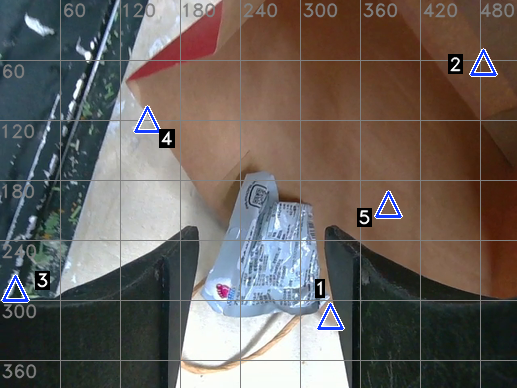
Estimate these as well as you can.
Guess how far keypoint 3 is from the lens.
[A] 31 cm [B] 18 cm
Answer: B
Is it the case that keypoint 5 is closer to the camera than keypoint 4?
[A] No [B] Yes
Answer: A
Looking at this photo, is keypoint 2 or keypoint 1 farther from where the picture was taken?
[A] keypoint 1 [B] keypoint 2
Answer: B
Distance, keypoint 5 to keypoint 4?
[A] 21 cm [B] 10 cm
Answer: A
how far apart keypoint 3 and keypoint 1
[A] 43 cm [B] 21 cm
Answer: B
